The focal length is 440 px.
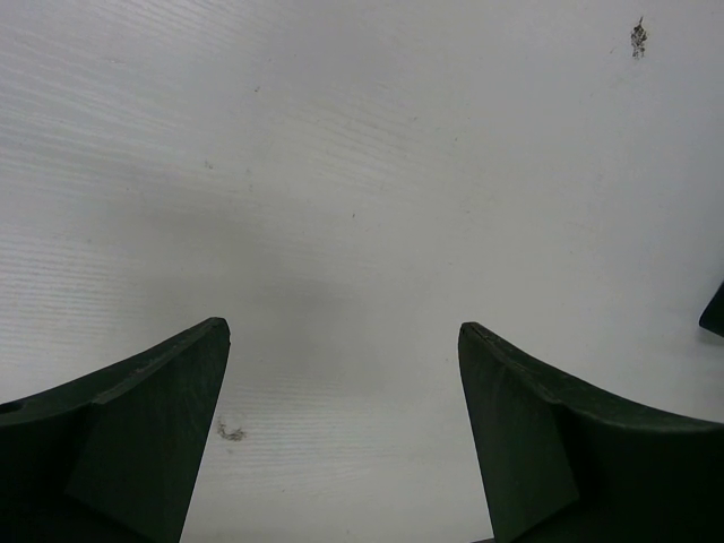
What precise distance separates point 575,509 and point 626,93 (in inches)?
12.25

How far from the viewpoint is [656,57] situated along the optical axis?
29.2 cm

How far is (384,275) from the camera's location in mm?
267

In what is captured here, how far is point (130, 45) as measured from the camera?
17.5 centimetres

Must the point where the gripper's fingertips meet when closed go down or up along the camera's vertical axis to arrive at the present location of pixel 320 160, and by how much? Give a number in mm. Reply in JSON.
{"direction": "up", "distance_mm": 77}

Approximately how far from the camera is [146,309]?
0.216 meters

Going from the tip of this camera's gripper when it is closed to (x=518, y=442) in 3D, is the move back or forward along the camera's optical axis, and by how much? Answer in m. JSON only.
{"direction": "back", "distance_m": 0.055}

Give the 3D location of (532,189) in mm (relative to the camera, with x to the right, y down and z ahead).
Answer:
(115, -59, 290)

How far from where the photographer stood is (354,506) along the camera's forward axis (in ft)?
1.098

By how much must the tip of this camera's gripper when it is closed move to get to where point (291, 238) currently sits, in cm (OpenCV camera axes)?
(-2.9, -3.8, 8.4)

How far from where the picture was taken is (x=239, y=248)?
22.4 cm

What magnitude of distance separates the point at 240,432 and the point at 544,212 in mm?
246

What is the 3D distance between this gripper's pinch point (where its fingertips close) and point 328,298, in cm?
10.8

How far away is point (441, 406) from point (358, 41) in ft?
0.824

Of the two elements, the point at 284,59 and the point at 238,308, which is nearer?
the point at 284,59

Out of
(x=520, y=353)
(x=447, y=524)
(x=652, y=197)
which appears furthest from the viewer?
(x=447, y=524)

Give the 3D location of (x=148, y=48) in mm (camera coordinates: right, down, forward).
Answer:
(-85, -94, 178)

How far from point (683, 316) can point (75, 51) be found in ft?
1.708

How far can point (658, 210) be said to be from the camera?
1.162 ft

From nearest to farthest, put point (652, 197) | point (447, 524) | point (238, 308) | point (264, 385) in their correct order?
point (238, 308) < point (264, 385) < point (652, 197) < point (447, 524)

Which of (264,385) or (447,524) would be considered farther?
(447,524)

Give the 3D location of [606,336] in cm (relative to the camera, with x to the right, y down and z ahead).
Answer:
(22.1, 5.2, 38.9)

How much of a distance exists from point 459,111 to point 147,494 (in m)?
0.232

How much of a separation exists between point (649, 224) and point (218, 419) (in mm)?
356

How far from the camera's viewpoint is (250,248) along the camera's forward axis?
8.93 inches

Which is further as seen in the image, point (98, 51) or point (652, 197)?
point (652, 197)

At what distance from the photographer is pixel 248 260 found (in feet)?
0.750
